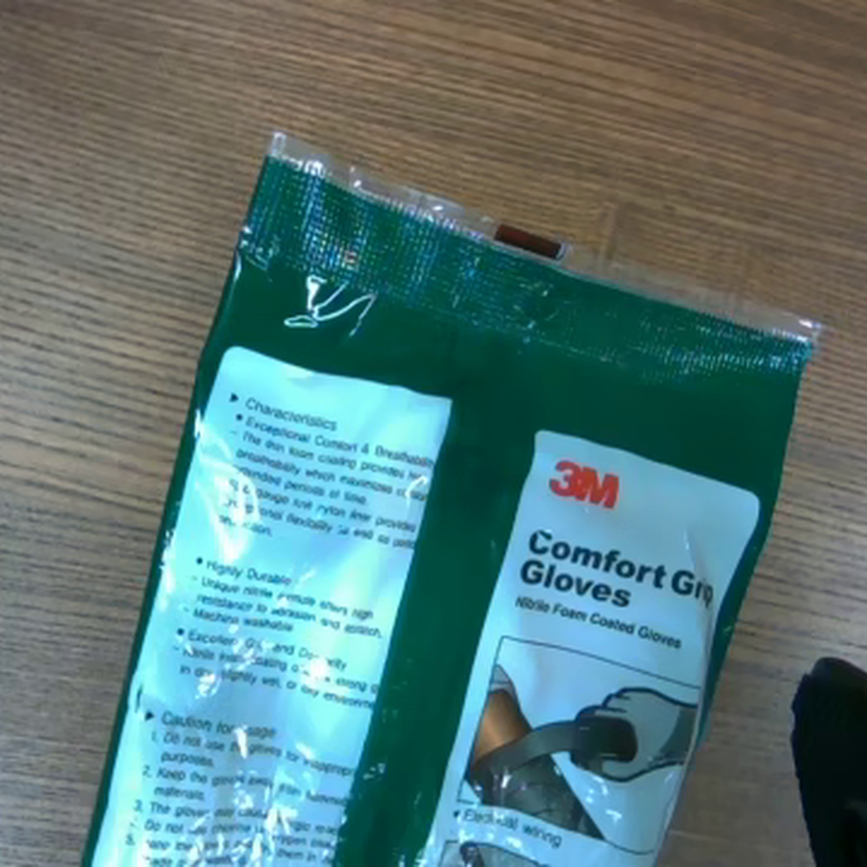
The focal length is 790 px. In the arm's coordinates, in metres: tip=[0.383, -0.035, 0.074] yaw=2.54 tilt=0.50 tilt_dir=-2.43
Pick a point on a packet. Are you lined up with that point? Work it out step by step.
Packet: at (480, 466)
Going straight down, the gripper lands at: (338, 599)
Gap right in the picture ≈ 0.031 m
Gap up in the picture ≈ 0.029 m
Picture right, in the arm's axes = (cos(yaw), sin(yaw)) = (cos(2.54), sin(2.54)) = (-0.824, 0.566)
Picture up, in the arm's axes = (-sin(yaw), cos(yaw)) = (-0.566, -0.824)
Move = gap right * picture right + gap up * picture up = 0.031 * (-0.824, 0.566) + 0.029 * (-0.566, -0.824) = (-0.042, -0.006) m
New position = tip + move = (0.383, -0.035) + (-0.042, -0.006) = (0.341, -0.041) m
Length of the move = sqrt((-0.042)^2 + (-0.006)^2) = 0.042 m
Lined up (within 0.02 m)? 0.042 >= 0.02, so no
